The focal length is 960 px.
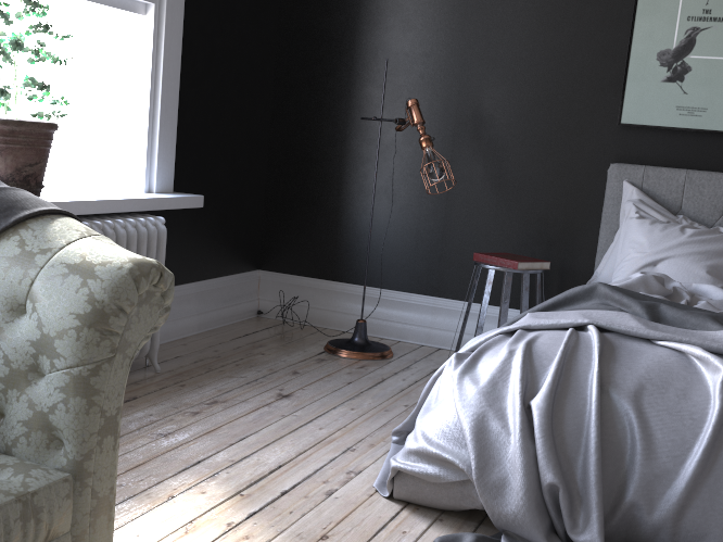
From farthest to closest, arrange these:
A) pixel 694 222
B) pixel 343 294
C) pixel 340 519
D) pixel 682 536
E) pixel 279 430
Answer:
pixel 343 294 → pixel 694 222 → pixel 279 430 → pixel 340 519 → pixel 682 536

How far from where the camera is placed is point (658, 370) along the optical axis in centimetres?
333

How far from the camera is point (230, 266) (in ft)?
21.1

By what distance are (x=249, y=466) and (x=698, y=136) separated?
3.44 meters

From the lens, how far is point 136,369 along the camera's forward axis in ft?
16.6

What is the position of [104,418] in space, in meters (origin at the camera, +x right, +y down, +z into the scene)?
(-0.66, 0.38, 2.44)

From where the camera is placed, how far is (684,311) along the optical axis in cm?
374

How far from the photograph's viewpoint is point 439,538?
3101 mm

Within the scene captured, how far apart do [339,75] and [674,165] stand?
222cm

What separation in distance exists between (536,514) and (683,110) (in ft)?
10.9

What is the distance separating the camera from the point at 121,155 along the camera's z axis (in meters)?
5.33

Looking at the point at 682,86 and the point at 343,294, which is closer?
the point at 682,86

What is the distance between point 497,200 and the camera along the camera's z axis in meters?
6.14

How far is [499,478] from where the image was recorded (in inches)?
125

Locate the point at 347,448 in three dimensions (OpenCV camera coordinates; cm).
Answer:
(-6, 76, 411)

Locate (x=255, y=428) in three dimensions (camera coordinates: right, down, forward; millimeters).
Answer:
(-471, 700, 4245)

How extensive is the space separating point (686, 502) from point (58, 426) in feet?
6.38

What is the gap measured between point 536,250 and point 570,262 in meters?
0.22

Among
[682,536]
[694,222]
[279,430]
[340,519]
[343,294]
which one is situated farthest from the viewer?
[343,294]

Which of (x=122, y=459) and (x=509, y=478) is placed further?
(x=122, y=459)

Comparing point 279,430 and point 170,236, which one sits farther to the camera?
point 170,236

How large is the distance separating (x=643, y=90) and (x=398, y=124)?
145cm

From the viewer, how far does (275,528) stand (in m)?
3.19
